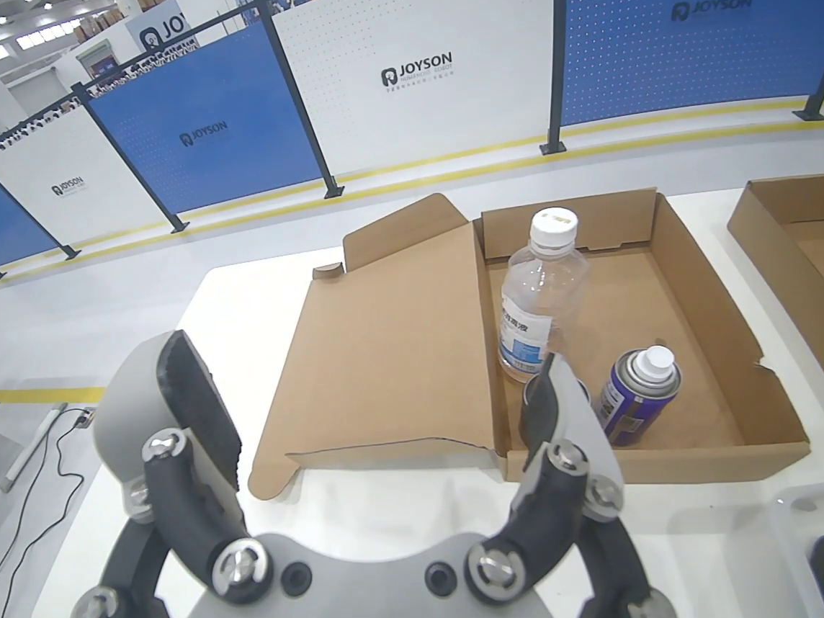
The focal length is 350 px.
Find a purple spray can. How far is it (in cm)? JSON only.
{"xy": [634, 394], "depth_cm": 23.7}
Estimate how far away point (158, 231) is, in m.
2.931
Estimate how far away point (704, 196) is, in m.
0.447
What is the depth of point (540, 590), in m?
0.257
